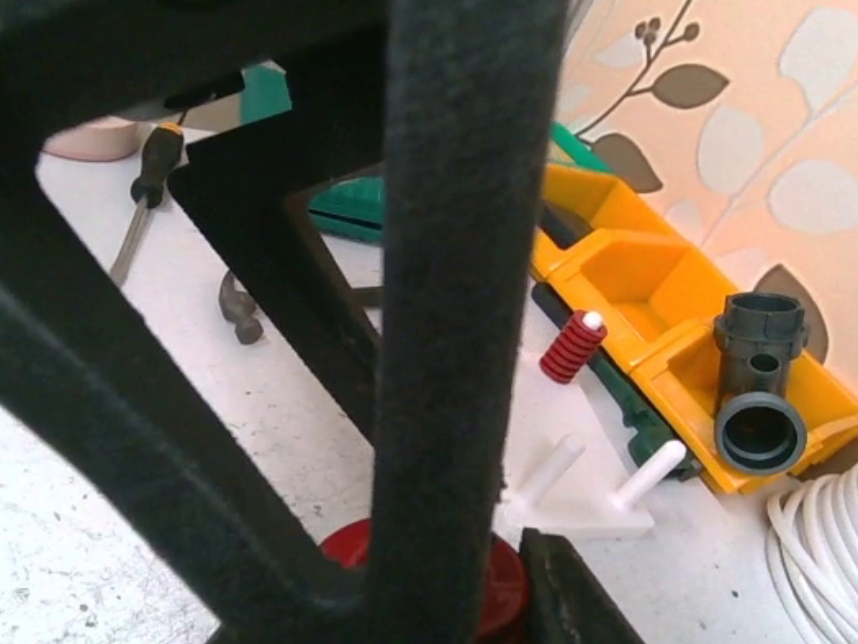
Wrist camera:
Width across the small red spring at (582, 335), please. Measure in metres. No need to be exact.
0.03
